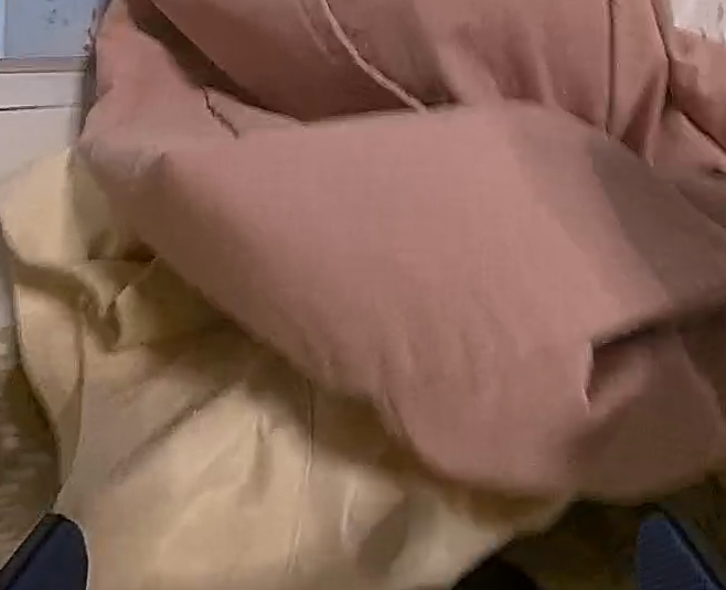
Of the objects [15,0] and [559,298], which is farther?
[15,0]

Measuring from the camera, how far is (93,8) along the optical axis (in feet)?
0.683

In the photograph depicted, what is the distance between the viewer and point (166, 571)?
16.4 centimetres

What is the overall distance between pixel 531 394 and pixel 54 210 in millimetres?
147

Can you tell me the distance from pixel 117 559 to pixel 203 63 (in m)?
0.145

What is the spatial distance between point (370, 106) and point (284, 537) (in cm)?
11.8

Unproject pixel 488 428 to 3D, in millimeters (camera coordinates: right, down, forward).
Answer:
(24, 25, 126)

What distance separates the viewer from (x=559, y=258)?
13.1 centimetres

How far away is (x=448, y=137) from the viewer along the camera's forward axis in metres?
0.139

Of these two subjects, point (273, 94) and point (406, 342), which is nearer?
point (406, 342)

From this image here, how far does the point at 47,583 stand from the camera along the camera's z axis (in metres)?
0.088

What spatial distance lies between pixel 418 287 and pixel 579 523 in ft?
0.422

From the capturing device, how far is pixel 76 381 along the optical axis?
0.204 metres

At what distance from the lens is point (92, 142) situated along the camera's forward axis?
17.6 cm

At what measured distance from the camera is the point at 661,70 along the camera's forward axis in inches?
7.84

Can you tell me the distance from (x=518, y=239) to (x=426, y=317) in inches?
0.99

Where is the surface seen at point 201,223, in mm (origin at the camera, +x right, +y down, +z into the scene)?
(-30, -14, 125)

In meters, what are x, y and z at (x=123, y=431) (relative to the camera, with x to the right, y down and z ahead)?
(-0.065, 0.036, 0.172)

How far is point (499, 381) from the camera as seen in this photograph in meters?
0.124

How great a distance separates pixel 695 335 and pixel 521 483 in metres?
0.073

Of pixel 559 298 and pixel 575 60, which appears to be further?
pixel 575 60
